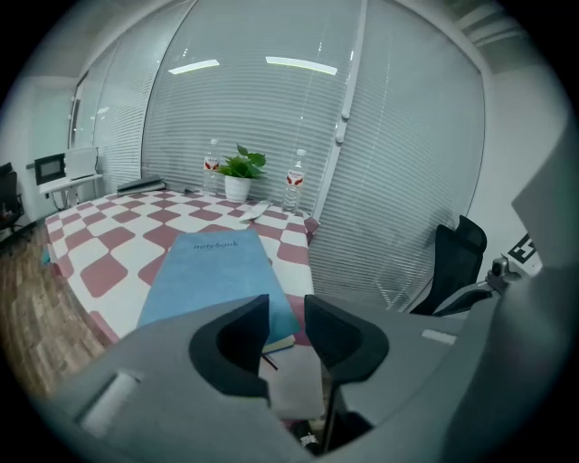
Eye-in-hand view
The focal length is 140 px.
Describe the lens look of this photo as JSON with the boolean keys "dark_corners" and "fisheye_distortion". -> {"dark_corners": true, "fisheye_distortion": true}
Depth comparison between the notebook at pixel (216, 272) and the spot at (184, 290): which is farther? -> The notebook at pixel (216, 272)
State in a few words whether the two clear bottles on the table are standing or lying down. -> Both standing upright
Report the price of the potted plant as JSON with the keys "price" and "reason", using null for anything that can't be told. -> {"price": null, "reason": "The photo doesn't show what the plant cost."}
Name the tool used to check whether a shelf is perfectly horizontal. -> A spirit level
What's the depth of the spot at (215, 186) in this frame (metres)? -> Approximately 0.531 m
